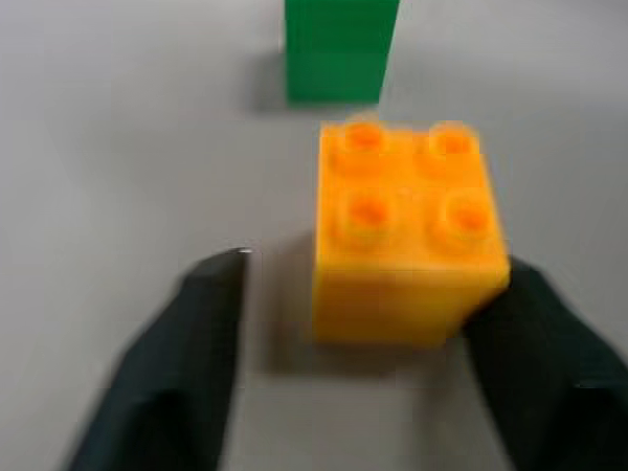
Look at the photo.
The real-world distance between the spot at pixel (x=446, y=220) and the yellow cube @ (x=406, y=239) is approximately 8 millimeters.
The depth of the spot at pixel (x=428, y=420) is 85 millimeters.
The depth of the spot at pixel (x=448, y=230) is 73 millimeters.
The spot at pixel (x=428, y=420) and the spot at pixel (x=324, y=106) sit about 100 millimeters from each other.
